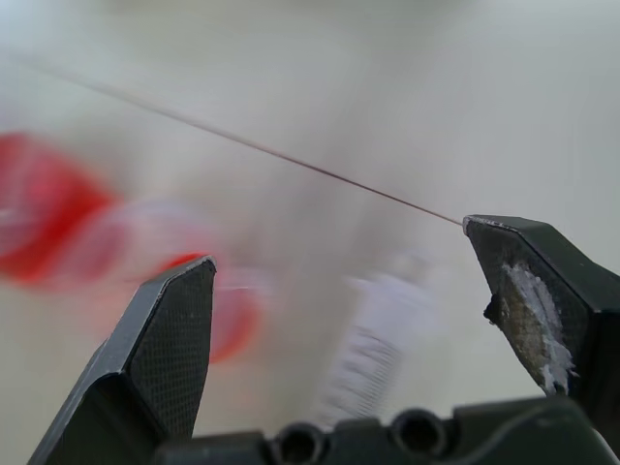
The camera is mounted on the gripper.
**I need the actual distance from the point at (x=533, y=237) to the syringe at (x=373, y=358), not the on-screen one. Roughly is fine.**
14cm

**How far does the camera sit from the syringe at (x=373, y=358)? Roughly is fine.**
20cm

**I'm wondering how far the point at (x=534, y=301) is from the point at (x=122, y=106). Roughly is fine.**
31cm

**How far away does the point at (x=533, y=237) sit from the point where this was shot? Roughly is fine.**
7cm

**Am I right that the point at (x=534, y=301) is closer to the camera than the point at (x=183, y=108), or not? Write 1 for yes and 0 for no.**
1

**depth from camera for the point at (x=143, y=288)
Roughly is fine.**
8cm

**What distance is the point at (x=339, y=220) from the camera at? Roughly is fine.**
25cm

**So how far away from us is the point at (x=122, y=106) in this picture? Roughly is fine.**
29cm

